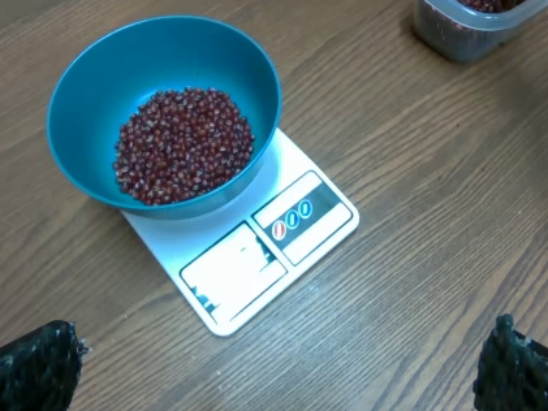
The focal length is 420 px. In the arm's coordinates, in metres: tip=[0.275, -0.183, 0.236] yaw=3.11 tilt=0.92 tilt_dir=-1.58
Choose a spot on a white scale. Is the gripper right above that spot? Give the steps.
White scale: at (236, 252)
Where the gripper would land: (288, 389)
Gap right in the picture ~ -0.043 m
Gap up in the picture ~ 0.099 m
Picture right, in the arm's axes = (cos(yaw), sin(yaw)) = (cos(3.11), sin(3.11)) = (-1.000, 0.032)
Picture up, in the arm's axes = (-sin(yaw), cos(yaw)) = (-0.032, -1.000)
Move = gap right * picture right + gap up * picture up = -0.043 * (-1.000, 0.032) + 0.099 * (-0.032, -1.000) = (0.040, -0.100) m
Target = tip + move = (0.275, -0.183) + (0.040, -0.100) = (0.315, -0.283) m
Distance to move = sqrt(0.040**2 + (-0.100)**2) = 0.108 m
Lined up (within 0.02 m)? 0.108 >= 0.02, so no
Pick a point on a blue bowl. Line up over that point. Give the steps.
Blue bowl: at (172, 52)
Where the gripper would land: (288, 389)
Gap right in the picture ~ -0.101 m
Gap up in the picture ~ 0.256 m
Picture right, in the arm's axes = (cos(yaw), sin(yaw)) = (cos(3.11), sin(3.11)) = (-1.000, 0.032)
Picture up, in the arm's axes = (-sin(yaw), cos(yaw)) = (-0.032, -1.000)
Move = gap right * picture right + gap up * picture up = -0.101 * (-1.000, 0.032) + 0.256 * (-0.032, -1.000) = (0.093, -0.259) m
Target = tip + move = (0.275, -0.183) + (0.093, -0.259) = (0.368, -0.442) m
Distance to move = sqrt(0.093**2 + (-0.259)**2) = 0.275 m
Lined up before the move (within 0.02 m)? 0.275 >= 0.02, so no
